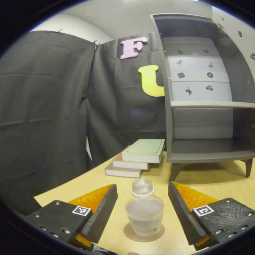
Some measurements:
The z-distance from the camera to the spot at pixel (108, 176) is 255mm.
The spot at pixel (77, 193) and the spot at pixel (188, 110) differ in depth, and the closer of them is the spot at pixel (77, 193).
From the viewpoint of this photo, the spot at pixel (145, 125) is 446mm away.
